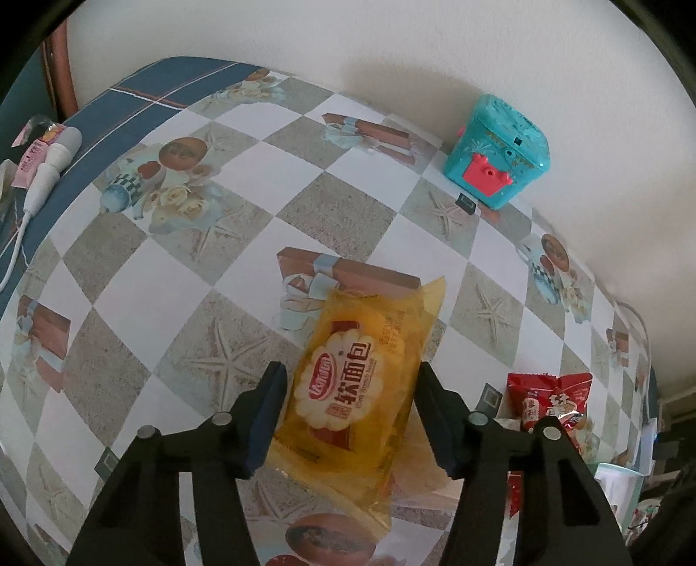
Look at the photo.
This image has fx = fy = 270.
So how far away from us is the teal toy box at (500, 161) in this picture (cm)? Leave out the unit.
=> 17.7
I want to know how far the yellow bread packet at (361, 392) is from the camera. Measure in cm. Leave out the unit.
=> 9.1
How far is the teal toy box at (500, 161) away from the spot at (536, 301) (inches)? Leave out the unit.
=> 5.0
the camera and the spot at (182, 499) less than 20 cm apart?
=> Yes
